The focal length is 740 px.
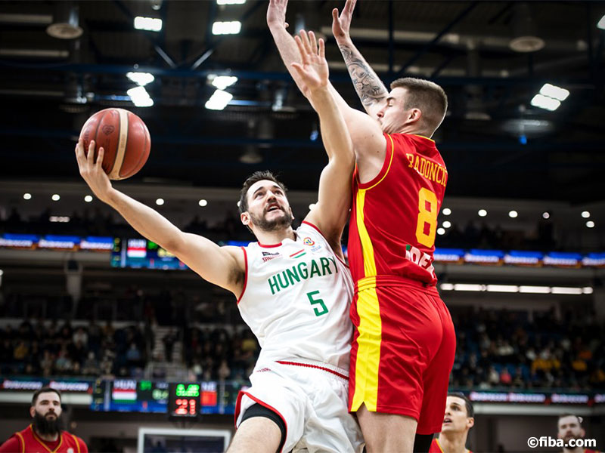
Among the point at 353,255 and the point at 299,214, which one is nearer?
the point at 353,255

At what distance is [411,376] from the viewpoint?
353 centimetres

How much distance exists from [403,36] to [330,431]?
55.1 ft

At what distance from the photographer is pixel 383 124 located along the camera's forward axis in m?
4.15

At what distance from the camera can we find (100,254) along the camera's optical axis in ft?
85.3

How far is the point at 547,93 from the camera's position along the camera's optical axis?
1738cm

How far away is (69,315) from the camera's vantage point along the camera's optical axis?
2553 cm

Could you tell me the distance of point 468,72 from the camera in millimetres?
19266

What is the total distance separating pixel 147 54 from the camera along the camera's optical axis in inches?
885

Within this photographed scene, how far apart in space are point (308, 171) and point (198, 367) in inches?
357

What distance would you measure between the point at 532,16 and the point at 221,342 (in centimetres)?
1381

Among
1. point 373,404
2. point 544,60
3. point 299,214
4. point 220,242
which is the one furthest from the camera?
point 299,214

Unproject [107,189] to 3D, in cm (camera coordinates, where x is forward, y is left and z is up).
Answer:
(364, 96, 18)

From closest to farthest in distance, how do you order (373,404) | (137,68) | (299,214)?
(373,404)
(137,68)
(299,214)

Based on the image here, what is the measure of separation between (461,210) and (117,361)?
47.8 ft

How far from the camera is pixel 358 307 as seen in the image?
3.73m

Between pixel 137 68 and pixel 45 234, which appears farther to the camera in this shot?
pixel 45 234

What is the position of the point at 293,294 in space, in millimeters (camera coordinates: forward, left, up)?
(3979, 47, -364)

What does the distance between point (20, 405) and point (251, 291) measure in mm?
22003

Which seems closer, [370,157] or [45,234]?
[370,157]

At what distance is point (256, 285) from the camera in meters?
4.05

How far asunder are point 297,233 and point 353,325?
0.69 metres

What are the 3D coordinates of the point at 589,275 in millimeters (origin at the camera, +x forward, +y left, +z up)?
(28328, -10975, -1865)
